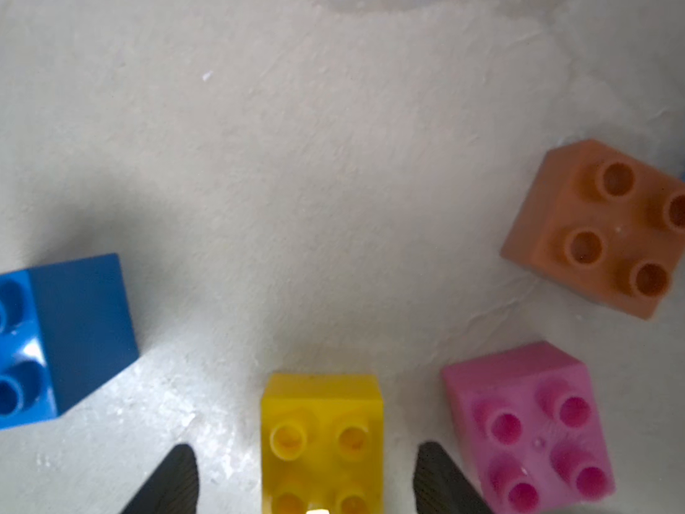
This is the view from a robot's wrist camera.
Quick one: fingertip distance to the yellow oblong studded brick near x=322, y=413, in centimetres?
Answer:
1.5 cm.
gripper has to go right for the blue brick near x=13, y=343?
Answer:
No.
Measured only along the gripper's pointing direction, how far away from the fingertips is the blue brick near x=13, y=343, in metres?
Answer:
0.011 m.
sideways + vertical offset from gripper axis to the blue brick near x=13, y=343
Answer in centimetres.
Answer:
Left: 6.7 cm, then up: 2.6 cm.
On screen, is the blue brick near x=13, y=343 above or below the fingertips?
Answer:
Above.
